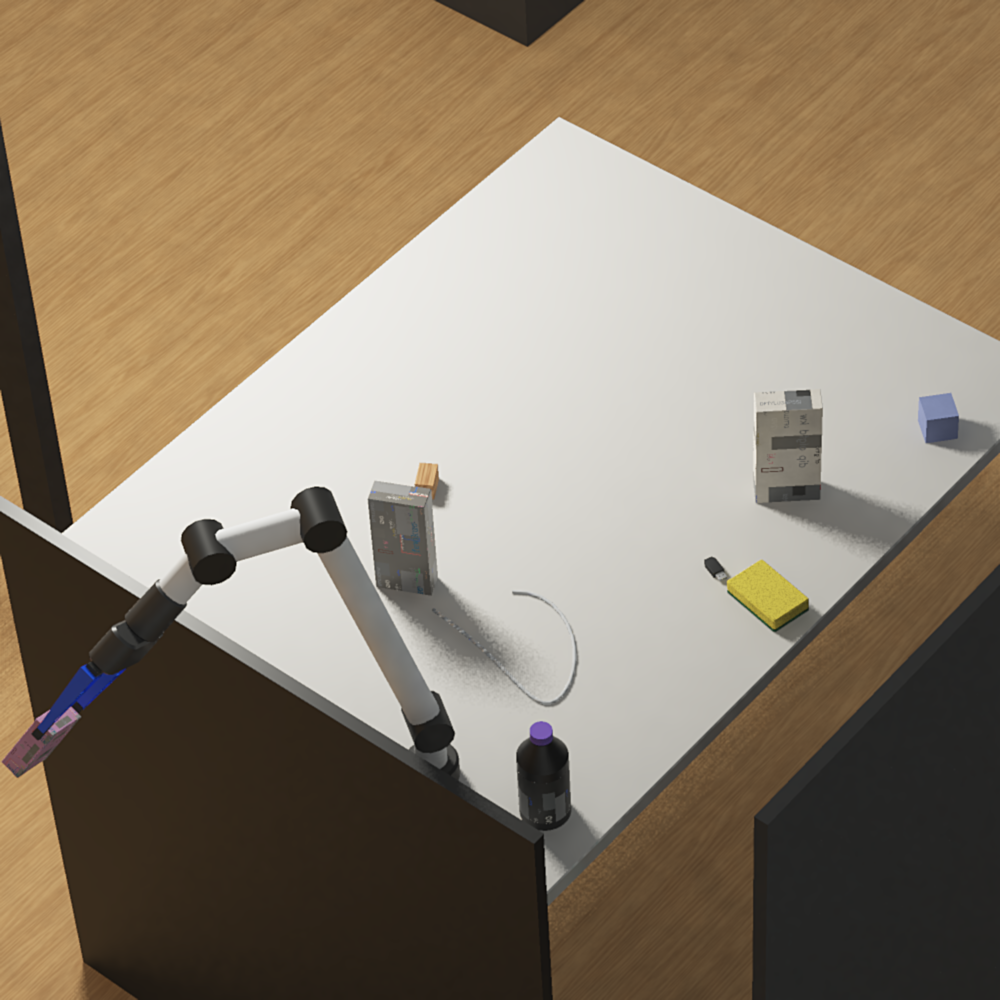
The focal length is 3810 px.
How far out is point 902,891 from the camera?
4840 millimetres

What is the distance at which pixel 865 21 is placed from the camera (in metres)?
7.48

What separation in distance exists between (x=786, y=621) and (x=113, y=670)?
39.96 inches

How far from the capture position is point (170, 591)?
4.65 meters

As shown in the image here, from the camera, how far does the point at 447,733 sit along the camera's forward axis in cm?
494.6

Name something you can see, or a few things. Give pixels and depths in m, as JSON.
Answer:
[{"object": "box", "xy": [403, 537], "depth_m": 5.190}, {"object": "USB stick", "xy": [715, 568], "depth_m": 5.263}]

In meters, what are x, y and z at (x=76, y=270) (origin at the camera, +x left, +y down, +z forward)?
(0.786, -0.426, 7.081)

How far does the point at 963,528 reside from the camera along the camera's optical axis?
654.0 centimetres

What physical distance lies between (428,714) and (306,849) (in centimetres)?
39.7

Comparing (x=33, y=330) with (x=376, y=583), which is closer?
(x=376, y=583)

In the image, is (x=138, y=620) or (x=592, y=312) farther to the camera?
(x=592, y=312)

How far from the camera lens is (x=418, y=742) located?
494.1cm

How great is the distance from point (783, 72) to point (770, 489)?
220.6cm

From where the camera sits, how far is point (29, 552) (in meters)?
5.23

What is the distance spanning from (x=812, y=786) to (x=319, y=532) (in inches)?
26.50

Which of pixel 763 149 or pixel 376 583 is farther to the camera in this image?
pixel 763 149

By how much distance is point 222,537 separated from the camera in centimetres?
463.4

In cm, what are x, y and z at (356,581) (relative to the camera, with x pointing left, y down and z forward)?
(17.7, 10.0, 470.3)
